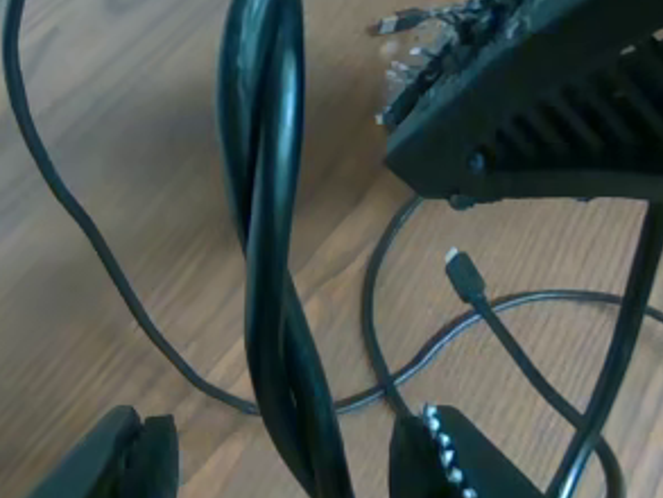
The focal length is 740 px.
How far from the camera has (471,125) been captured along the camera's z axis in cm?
11.7

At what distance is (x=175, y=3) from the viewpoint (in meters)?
0.521

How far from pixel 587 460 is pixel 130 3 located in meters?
0.420

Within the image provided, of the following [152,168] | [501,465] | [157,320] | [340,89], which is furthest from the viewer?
[340,89]

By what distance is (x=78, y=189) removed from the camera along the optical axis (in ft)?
1.429

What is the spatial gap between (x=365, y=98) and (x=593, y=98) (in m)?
0.372

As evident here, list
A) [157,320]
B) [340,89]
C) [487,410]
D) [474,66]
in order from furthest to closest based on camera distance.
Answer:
1. [340,89]
2. [157,320]
3. [487,410]
4. [474,66]

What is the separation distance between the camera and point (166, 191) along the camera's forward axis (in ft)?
1.424

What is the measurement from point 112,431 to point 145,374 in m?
0.304

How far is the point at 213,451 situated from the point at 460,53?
0.284m

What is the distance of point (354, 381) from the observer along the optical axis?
374 mm

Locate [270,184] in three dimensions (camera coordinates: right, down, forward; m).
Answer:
(-0.007, -0.008, 0.087)

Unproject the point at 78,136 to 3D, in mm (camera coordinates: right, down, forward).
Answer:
(-162, -72, 457)

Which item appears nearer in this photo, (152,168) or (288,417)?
(288,417)

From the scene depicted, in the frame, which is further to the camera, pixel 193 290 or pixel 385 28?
pixel 385 28

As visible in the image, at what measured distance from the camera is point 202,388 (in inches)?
14.57

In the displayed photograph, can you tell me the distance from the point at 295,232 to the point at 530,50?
324 millimetres

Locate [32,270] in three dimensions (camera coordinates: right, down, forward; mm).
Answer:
(-169, 12, 407)

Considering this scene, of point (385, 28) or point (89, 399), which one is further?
point (385, 28)

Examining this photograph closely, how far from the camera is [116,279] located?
1.325ft

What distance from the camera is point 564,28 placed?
94mm

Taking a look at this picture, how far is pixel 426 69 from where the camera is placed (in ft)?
0.405

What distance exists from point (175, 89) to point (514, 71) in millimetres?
403
